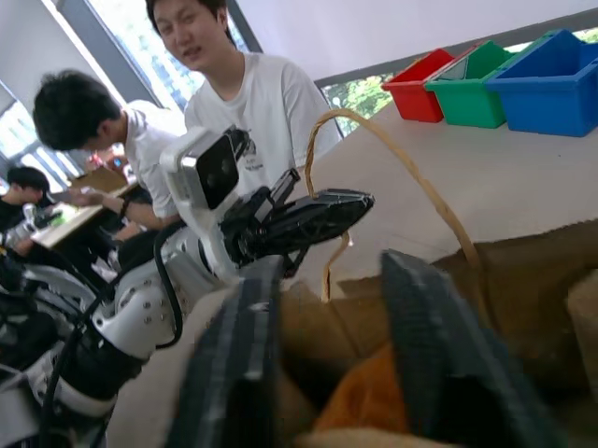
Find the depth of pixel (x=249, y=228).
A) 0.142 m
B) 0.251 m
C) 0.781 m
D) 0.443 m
B) 0.251 m

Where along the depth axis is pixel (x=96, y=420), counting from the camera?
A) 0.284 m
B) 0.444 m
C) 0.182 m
A) 0.284 m

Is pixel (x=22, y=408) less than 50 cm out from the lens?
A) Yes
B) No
A) Yes

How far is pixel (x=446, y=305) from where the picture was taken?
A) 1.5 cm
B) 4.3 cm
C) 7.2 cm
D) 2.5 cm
C) 7.2 cm

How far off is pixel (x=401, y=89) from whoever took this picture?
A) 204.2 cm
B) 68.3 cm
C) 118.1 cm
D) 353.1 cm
B) 68.3 cm

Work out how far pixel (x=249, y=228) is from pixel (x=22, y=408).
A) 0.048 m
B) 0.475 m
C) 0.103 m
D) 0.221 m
D) 0.221 m

